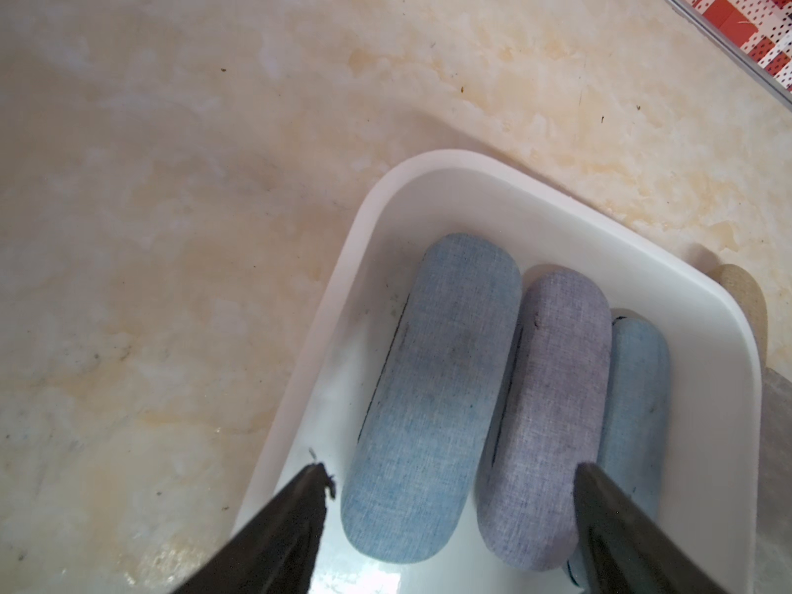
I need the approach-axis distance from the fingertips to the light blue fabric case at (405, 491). roughly 1.4 inches
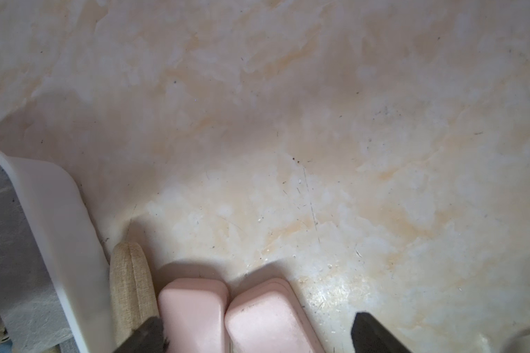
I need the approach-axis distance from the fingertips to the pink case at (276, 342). roughly 3.0 inches
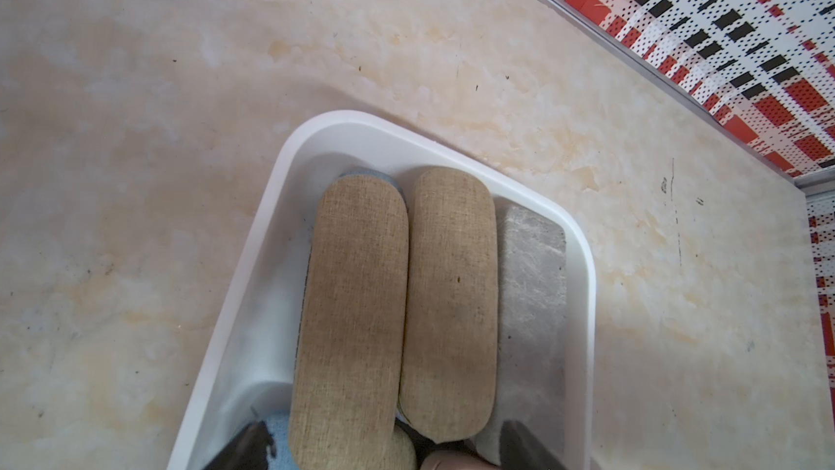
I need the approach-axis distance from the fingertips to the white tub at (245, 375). roughly 3.9 inches
